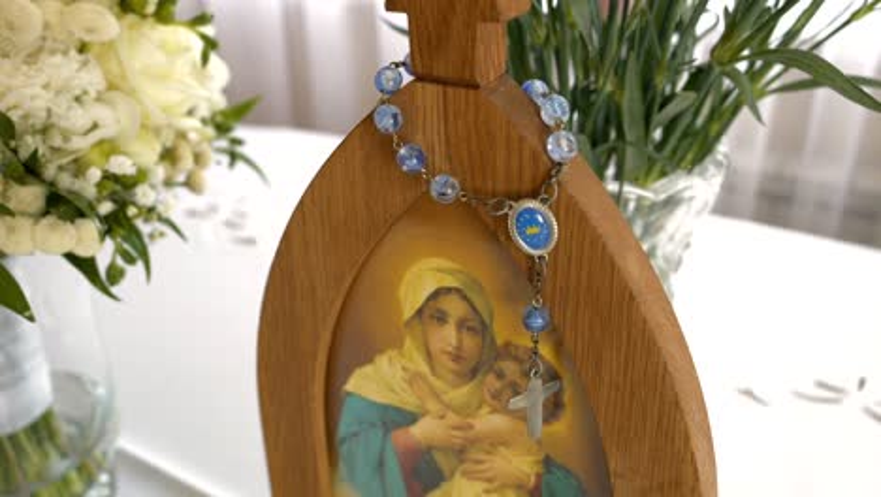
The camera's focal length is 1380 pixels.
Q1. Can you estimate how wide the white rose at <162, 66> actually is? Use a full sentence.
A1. In reality, the white rose at <162, 66> is 6cm wide.

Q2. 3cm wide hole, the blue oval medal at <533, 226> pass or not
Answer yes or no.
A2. Yes.

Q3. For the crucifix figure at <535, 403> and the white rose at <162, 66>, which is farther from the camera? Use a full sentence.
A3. In this photo, of the crucifix figure at <535, 403> and the white rose at <162, 66>, the more distant one is the white rose.

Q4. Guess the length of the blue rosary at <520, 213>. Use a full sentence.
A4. The physical length of the blue rosary at <520, 213> comes to roughly 13cm.

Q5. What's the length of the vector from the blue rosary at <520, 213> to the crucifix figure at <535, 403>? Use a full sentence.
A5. Measured in 3D, the distance from the blue rosary at <520, 213> to the crucifix figure at <535, 403> is 7cm.

